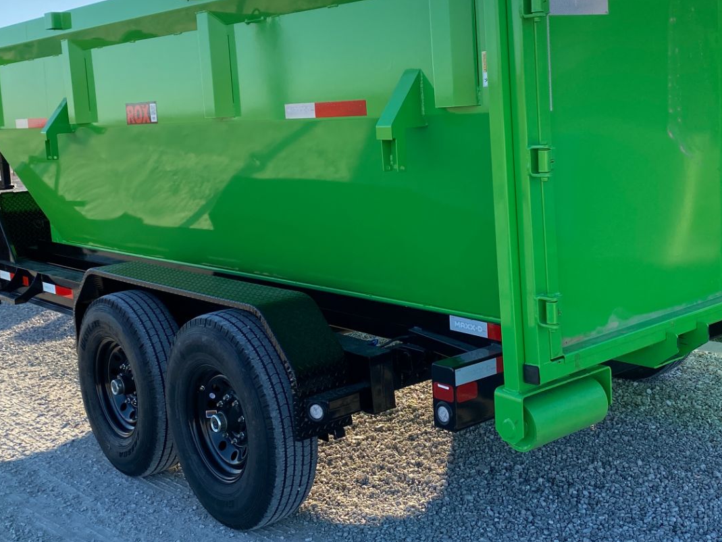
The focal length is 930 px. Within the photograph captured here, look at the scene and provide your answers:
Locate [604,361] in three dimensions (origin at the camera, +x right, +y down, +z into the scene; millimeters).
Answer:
(979, 363, 3714)

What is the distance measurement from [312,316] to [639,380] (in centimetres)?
248

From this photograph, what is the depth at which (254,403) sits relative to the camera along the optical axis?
4060 millimetres

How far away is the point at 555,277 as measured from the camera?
3416mm

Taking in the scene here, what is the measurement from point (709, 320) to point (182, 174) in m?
2.93

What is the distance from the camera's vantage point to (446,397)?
3.53m

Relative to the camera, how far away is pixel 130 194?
19.3 feet

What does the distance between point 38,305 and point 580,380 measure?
7680 mm

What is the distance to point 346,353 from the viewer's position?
13.6 feet

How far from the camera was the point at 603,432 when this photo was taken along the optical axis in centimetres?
522

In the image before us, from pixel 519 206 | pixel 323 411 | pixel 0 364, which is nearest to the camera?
pixel 519 206

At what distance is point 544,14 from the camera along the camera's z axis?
10.6 ft

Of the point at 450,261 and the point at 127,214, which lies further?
the point at 127,214

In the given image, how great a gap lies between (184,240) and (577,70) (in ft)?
9.65

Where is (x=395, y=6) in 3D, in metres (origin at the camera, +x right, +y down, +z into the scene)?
(0.14, -1.07, 3.70)

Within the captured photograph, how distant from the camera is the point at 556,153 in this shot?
3.39 meters

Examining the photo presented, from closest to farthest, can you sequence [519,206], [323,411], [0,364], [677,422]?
1. [519,206]
2. [323,411]
3. [677,422]
4. [0,364]

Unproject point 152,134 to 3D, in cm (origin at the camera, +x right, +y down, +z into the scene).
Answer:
(-120, -79, 539)

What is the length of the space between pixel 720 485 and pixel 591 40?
2.32 m

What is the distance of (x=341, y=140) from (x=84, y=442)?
2849mm

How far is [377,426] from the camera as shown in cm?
555

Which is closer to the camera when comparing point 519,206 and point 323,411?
point 519,206

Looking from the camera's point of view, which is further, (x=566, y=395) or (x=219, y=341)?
(x=219, y=341)
